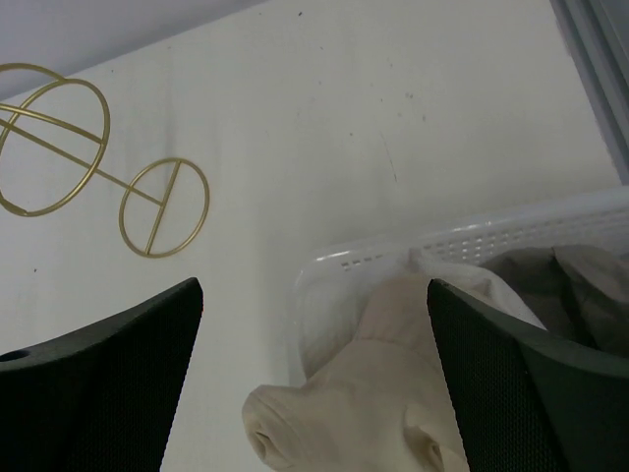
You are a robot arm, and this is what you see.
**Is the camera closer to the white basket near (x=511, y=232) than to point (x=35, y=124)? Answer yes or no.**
Yes

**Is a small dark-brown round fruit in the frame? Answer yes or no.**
No

